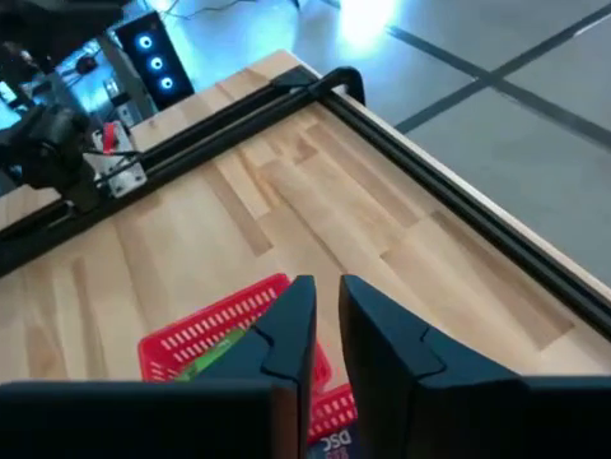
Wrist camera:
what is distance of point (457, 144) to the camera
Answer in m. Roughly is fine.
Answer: 1.69 metres
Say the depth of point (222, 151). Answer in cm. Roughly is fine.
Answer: 60 centimetres
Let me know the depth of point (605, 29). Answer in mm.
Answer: 1950 millimetres
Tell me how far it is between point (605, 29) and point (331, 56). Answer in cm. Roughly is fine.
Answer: 131 centimetres
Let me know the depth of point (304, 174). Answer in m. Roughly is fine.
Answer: 0.54 metres
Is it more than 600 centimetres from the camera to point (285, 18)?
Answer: No
